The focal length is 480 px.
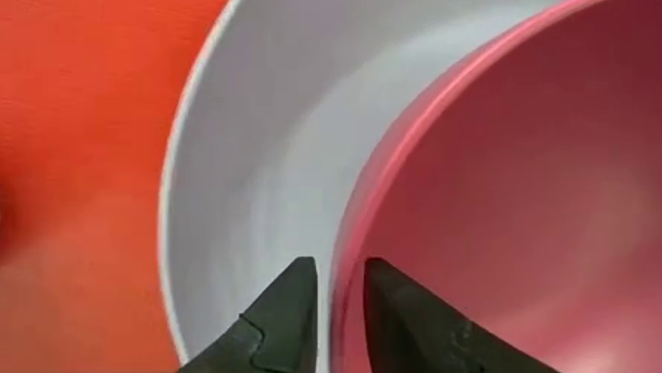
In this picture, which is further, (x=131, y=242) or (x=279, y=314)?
(x=131, y=242)

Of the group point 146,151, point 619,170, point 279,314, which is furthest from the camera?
point 146,151

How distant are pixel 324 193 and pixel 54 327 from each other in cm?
11.7

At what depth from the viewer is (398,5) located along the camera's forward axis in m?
0.168

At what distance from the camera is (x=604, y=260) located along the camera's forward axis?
0.156 meters

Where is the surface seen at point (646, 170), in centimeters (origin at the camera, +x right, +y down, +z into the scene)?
(9.3, -0.5, 14.8)

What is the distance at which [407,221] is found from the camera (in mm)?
130

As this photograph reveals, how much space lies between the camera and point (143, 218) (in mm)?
176

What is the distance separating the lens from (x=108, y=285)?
0.179 m

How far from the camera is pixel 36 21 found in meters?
0.155

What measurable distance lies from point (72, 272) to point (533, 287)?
0.163m

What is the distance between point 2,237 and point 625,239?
8.32 inches

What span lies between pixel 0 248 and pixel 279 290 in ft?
0.455

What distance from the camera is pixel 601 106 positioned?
13.7 cm

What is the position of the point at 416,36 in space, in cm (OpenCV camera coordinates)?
(3.0, -5.3, 17.4)

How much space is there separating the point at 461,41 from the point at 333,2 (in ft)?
0.167

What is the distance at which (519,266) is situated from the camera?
0.152 metres

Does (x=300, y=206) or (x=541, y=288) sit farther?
(x=300, y=206)

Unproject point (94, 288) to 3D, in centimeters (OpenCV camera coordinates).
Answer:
(-9.1, 3.9, 17.8)

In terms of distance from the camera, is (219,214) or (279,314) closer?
(279,314)

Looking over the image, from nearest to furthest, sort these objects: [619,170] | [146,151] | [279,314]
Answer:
1. [279,314]
2. [619,170]
3. [146,151]

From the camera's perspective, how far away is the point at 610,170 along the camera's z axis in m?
0.148
